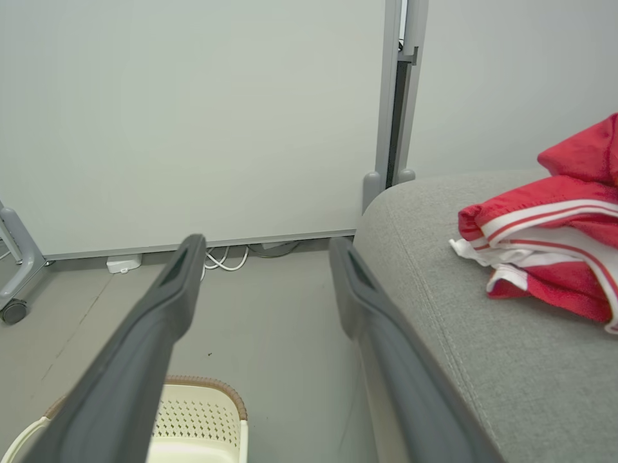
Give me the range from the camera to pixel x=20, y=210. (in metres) 0.725 meters
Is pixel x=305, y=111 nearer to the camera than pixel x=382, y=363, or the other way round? pixel x=382, y=363
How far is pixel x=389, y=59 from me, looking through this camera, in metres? 0.632 meters
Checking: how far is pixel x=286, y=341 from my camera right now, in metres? 0.660 meters
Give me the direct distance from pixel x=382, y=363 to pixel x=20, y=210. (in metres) 1.017 meters
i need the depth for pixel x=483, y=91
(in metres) 0.680 meters
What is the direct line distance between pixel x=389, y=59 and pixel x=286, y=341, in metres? 0.607 meters
